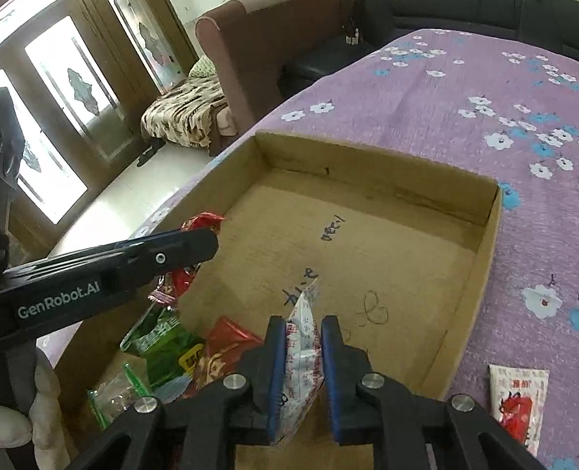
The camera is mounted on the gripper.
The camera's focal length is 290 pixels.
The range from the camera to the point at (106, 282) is 8cm.
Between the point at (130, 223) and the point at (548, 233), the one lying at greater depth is the point at (130, 223).
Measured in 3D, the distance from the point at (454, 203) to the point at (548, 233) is 7cm.
